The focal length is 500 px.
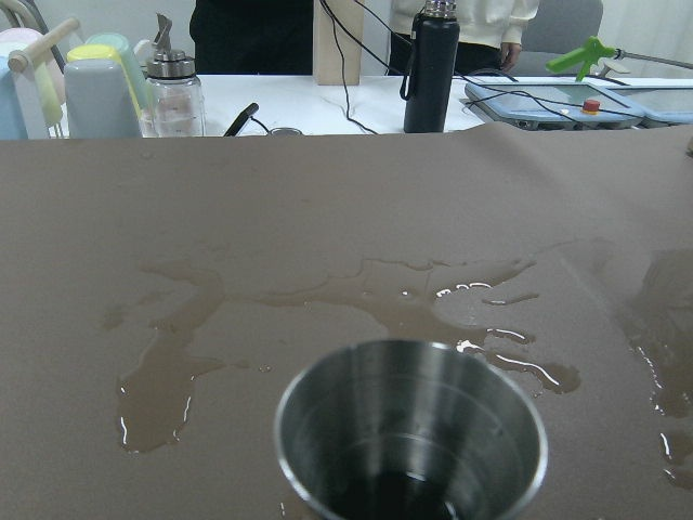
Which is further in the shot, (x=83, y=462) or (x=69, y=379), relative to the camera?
(x=69, y=379)

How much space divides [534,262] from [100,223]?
317mm

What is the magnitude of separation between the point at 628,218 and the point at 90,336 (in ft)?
1.368

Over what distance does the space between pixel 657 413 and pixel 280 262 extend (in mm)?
232

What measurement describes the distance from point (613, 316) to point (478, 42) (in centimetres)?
135.7

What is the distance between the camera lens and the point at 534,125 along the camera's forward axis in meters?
0.923

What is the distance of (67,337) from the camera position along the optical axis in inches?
10.63

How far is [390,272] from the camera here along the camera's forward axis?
0.339 meters

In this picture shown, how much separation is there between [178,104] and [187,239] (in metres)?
0.260

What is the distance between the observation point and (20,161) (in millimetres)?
448

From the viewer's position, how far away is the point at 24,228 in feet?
1.177

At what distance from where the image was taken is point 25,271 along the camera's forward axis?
317 millimetres

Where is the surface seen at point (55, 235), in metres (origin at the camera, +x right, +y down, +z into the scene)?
(-0.205, -0.019, 0.353)

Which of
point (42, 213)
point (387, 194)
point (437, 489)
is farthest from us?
point (387, 194)

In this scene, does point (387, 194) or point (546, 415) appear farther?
point (387, 194)

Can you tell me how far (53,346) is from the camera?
26.4cm

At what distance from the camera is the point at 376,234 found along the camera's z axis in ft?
1.243

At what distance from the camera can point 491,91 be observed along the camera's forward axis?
1.039 meters

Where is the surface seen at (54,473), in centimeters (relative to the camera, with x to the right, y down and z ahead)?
(-11.9, 8.6, 20.5)

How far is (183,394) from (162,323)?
57 mm

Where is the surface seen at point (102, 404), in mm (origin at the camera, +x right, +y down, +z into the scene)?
(-114, 66, 235)

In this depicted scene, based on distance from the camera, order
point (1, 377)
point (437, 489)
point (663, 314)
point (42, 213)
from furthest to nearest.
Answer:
point (42, 213) → point (663, 314) → point (1, 377) → point (437, 489)

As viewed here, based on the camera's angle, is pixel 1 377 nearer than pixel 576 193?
Yes
